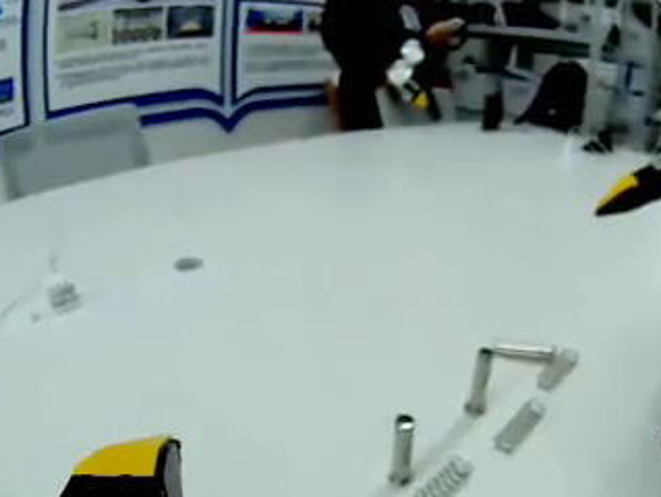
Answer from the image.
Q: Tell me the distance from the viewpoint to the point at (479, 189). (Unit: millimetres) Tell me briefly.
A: Looks like 838 millimetres.
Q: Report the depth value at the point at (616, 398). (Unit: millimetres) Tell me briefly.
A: Looks like 300 millimetres.
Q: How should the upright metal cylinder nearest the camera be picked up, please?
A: Grip its sides gently and lift straight up
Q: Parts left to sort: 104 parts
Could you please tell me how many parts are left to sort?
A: 104 parts
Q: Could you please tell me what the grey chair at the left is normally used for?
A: Sitting on
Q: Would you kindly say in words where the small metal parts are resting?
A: The small metal parts are on the white table.
